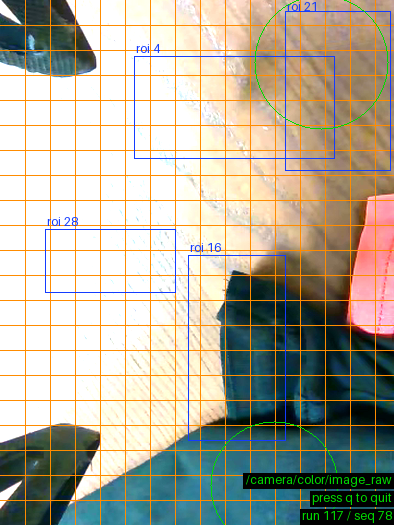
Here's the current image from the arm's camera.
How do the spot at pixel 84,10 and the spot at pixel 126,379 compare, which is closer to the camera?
the spot at pixel 84,10

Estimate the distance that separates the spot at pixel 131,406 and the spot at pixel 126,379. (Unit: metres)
about 0.016 metres

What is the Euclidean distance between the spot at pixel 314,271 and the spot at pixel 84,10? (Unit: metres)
about 0.155 metres

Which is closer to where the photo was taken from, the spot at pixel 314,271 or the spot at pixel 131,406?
the spot at pixel 314,271

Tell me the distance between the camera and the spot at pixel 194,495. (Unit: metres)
about 0.184 metres

